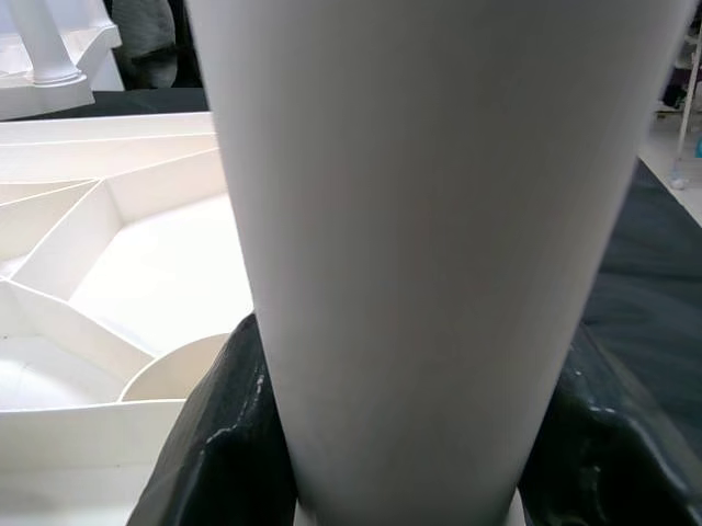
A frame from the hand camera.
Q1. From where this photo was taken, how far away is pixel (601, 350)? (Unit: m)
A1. 0.065 metres

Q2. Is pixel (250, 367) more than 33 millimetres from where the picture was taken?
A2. yes

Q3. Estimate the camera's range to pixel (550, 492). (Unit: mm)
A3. 58 millimetres

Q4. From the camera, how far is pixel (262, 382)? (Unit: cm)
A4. 6.1 centimetres

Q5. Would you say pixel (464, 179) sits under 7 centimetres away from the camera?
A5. yes

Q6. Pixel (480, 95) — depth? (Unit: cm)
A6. 4.6 centimetres

